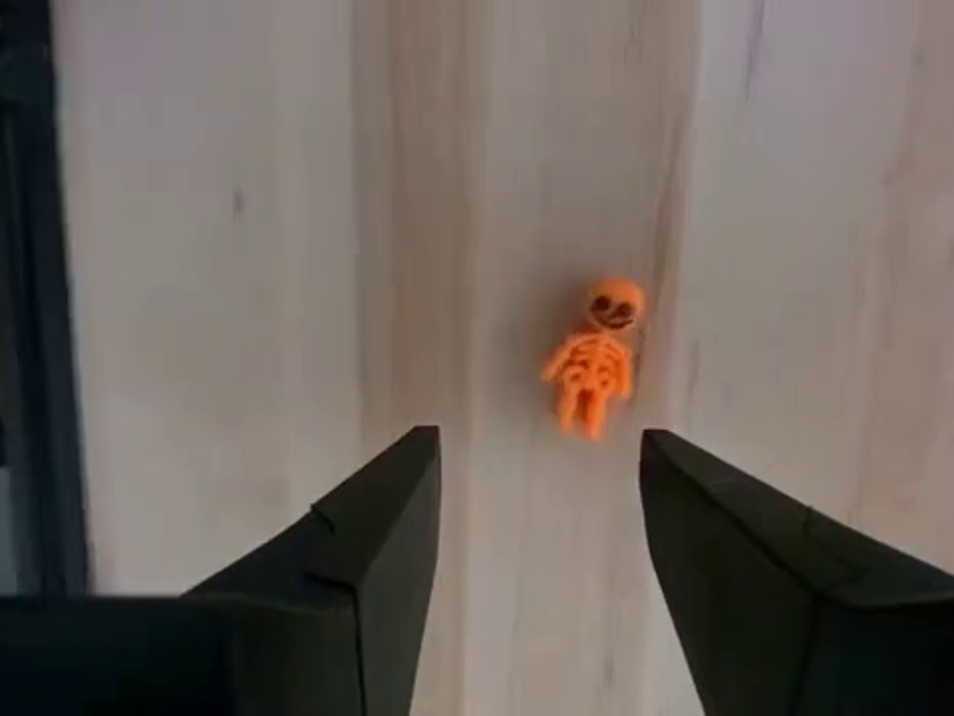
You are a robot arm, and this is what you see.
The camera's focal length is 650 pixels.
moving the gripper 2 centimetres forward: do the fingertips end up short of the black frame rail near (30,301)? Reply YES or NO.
YES.
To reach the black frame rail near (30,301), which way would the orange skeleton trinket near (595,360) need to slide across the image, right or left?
Left.
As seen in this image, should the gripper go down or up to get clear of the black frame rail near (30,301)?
Down.
